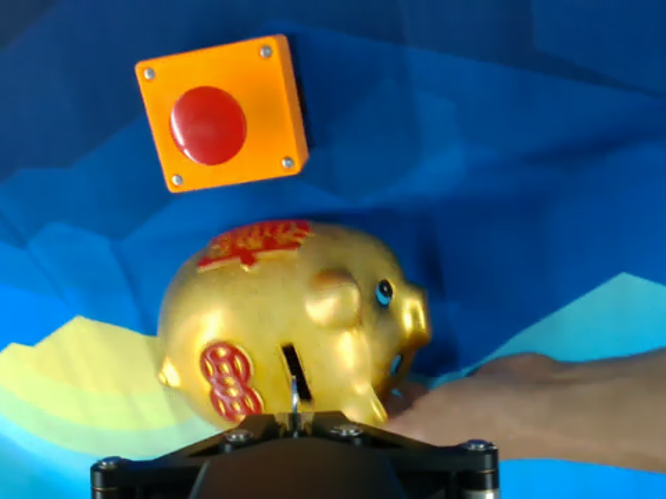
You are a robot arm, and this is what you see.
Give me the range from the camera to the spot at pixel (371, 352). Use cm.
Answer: ~32.5 centimeters
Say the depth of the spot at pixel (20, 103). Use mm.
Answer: ~412 millimeters
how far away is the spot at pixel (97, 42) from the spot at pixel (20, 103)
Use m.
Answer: ~0.071 meters
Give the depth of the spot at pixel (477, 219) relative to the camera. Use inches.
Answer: ~16.1 inches
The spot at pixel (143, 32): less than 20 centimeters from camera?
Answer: No
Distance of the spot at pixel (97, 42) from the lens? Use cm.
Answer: ~39.3 centimeters
